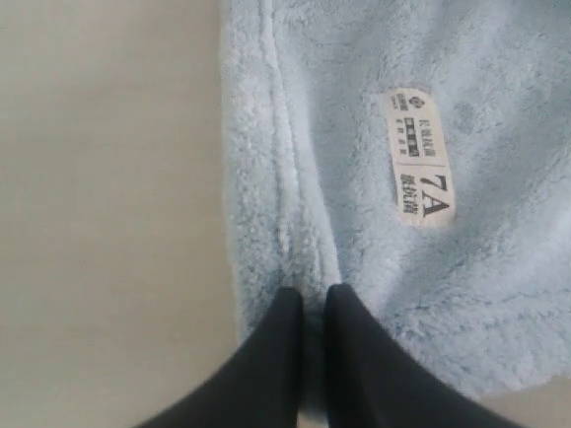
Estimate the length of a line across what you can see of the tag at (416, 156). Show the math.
Actual size ≈ 2.3 cm
Opposite edges: (391, 161), (446, 152)
Size in pixels = √((446 − 391)² + (161 − 152)²) = 56 px
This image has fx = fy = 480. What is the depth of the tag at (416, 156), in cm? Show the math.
Depth = focal length × actual size / size in pixels = 480 × 2.3 / 56 = 19.7 cm
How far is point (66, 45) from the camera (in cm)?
21.7
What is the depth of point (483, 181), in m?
0.183
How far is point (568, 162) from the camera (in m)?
0.180
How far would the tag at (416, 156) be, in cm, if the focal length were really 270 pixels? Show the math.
Depth = focal length × actual size / size in pixels = 270 × 2.3 / 56 = 11.1 cm
